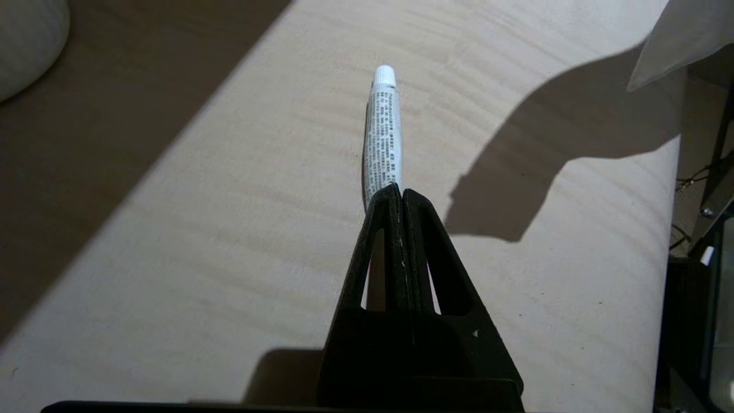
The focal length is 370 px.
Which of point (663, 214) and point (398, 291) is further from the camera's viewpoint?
point (663, 214)

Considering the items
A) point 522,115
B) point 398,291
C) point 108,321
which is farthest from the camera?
point 522,115

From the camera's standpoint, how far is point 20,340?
0.353 feet

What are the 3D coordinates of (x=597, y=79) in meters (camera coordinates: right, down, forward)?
(0.115, -0.064, 0.187)

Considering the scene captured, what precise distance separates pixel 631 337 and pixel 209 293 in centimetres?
14.8

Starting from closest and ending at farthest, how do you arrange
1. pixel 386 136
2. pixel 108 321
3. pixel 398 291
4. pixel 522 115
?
pixel 398 291, pixel 108 321, pixel 386 136, pixel 522 115

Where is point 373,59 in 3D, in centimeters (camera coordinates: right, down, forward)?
(0.3, -6.9, 17.4)

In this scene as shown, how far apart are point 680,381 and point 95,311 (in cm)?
46.1

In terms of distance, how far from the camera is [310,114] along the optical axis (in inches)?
6.14

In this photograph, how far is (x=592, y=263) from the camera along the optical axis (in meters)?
0.14

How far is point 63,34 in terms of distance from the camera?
5.95 inches

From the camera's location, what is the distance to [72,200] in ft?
0.42

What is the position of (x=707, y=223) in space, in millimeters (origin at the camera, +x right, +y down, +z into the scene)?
(370, 17, 405)

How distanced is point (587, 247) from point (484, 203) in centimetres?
4.4

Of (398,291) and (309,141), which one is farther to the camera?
(309,141)

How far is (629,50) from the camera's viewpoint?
200mm

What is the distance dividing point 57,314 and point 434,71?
0.17m

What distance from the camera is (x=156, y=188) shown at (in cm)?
13.3

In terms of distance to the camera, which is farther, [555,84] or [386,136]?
[555,84]

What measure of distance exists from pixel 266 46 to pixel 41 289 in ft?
0.41

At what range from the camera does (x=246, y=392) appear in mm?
110

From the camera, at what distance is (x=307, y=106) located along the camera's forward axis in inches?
6.20

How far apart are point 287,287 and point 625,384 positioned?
120mm
